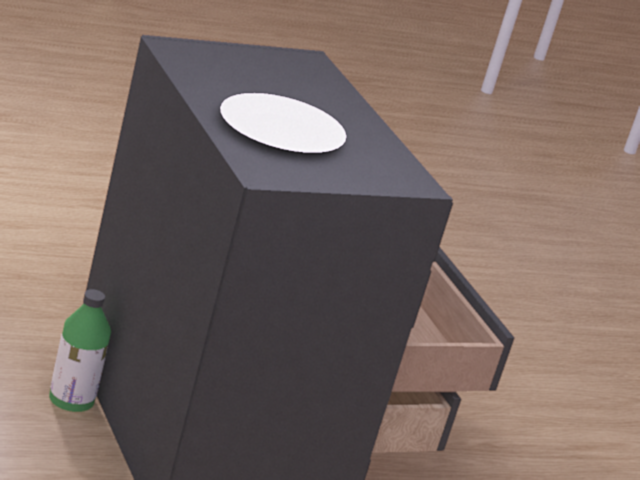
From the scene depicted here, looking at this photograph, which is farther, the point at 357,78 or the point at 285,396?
the point at 357,78

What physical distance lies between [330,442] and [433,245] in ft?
1.063

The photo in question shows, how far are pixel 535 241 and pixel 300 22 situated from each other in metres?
1.086

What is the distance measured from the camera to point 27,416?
8.147 ft

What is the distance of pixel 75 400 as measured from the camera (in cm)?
251.3

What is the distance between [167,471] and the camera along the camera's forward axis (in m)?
2.295

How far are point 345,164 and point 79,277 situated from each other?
0.797 metres

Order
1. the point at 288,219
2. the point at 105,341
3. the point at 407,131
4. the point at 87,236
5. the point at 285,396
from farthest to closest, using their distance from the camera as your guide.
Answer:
the point at 407,131
the point at 87,236
the point at 105,341
the point at 285,396
the point at 288,219

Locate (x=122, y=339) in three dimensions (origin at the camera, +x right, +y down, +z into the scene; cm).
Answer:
(-28.7, 14.4, 247.5)

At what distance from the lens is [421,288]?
227.3 cm

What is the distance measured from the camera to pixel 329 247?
7.155 ft

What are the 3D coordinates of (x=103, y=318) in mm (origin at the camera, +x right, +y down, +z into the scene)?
(-315, 114, 2482)

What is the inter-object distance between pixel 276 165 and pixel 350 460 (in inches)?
18.40

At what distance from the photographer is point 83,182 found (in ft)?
10.463

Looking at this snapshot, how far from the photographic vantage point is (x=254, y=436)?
7.540 feet

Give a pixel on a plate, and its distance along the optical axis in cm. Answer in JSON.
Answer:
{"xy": [283, 122], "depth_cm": 229.0}

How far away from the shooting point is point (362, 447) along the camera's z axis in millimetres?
2382

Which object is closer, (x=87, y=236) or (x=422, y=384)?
(x=422, y=384)
